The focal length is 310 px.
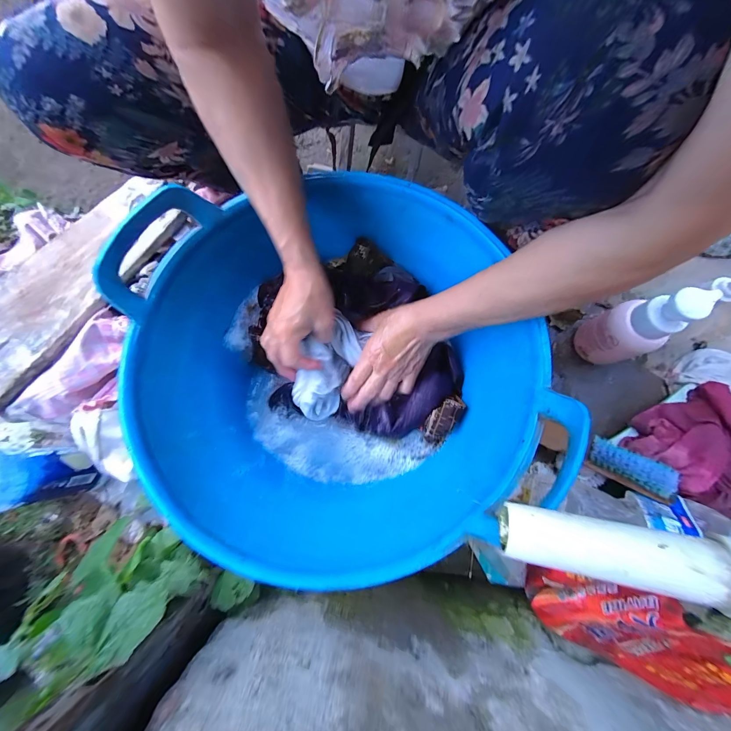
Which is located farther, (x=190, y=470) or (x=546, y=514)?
(x=190, y=470)

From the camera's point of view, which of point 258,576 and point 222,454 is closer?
point 258,576

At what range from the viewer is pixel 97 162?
12.21 inches

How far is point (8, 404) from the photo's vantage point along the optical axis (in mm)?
399

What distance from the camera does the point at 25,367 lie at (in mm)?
397

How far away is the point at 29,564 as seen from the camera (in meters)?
0.45

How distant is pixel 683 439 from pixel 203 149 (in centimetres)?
65.4

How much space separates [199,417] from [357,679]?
0.975 ft

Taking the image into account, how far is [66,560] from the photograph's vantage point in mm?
464

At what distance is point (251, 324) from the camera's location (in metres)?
0.42

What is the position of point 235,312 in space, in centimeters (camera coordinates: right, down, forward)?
(-17.2, -7.1, 40.9)

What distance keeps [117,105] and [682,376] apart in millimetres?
723

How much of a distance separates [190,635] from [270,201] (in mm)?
434

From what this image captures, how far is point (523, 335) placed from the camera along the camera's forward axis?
1.007ft

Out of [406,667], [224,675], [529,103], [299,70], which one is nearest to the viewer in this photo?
[529,103]

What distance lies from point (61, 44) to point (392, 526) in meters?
0.50

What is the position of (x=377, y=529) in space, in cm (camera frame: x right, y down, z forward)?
(1.2, 16.4, 30.9)

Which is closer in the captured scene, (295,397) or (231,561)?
(231,561)

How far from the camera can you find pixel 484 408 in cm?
34.5

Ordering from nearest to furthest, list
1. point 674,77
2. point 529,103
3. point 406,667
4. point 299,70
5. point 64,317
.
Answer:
1. point 674,77
2. point 529,103
3. point 406,667
4. point 299,70
5. point 64,317

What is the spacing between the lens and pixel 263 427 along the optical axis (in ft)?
1.39

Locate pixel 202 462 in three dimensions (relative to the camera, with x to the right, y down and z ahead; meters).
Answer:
(-0.179, 0.106, 0.340)

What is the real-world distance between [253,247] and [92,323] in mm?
247
